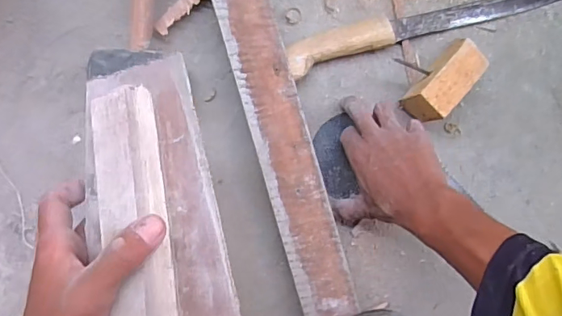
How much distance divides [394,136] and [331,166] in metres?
0.098

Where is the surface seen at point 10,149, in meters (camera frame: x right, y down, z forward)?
(-0.290, -0.008, 0.518)

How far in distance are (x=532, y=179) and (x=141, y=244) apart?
1.571 ft

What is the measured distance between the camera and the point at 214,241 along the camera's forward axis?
1.017 feet

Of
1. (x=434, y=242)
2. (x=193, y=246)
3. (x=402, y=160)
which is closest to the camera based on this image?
(x=193, y=246)

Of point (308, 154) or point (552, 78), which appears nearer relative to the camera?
point (308, 154)

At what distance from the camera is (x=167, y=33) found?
0.524 metres

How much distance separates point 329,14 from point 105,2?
0.827 ft

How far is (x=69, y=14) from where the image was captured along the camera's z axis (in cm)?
52.9

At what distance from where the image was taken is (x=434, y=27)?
0.544m

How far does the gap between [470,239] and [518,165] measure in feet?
0.819

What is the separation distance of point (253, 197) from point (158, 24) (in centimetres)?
21.5

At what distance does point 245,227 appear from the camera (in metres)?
0.528

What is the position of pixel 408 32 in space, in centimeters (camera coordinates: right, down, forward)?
(14.9, -14.5, 53.8)

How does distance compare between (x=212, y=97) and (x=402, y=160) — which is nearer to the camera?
(x=402, y=160)

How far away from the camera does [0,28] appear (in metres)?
0.517

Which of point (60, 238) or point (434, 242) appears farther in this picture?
point (434, 242)

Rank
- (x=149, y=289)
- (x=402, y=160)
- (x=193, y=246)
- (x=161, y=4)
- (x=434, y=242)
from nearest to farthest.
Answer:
(x=149, y=289) < (x=193, y=246) < (x=434, y=242) < (x=402, y=160) < (x=161, y=4)

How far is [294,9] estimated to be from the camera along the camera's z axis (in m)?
0.539

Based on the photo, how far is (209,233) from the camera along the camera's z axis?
313 mm

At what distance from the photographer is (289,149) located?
479 millimetres

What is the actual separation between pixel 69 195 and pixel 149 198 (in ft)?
0.245

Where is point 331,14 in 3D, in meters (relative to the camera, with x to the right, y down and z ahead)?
(0.060, -0.167, 0.546)
